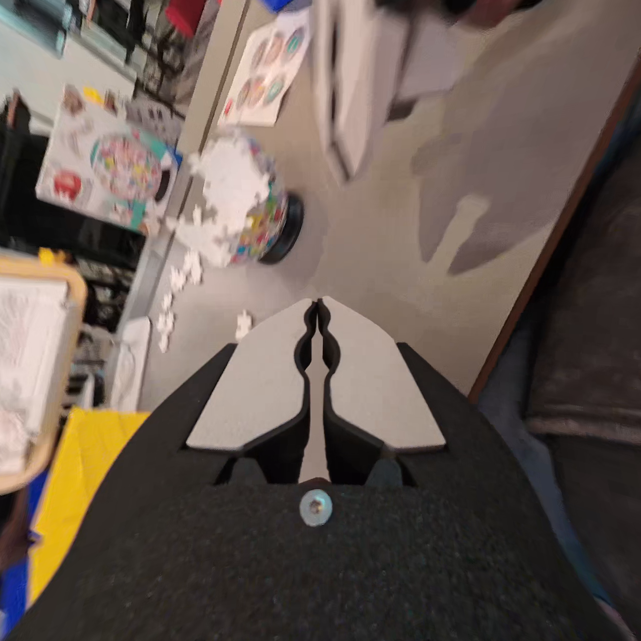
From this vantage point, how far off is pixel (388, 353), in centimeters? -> Somewhere near 9.0 cm.
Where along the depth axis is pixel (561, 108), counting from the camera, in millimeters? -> About 153 mm.
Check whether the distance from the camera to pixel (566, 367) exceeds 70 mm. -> yes
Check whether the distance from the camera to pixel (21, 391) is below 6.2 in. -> no
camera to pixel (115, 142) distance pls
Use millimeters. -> 512 mm.
